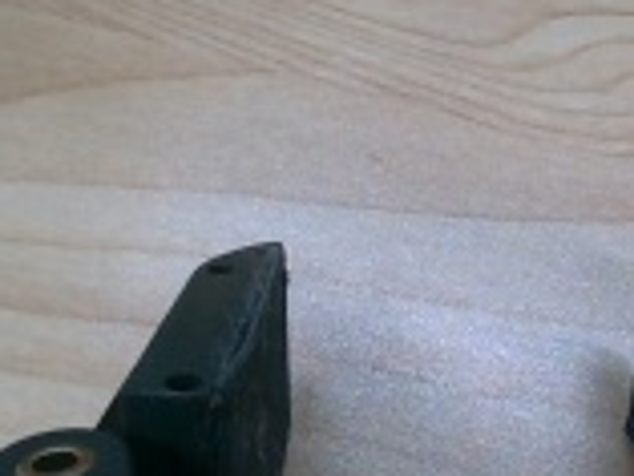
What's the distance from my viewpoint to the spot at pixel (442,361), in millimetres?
113

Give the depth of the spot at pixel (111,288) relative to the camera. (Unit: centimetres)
12.2

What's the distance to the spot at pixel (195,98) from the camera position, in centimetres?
13.7

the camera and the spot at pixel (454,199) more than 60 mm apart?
yes

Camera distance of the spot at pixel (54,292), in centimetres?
12.2

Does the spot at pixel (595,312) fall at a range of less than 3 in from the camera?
no

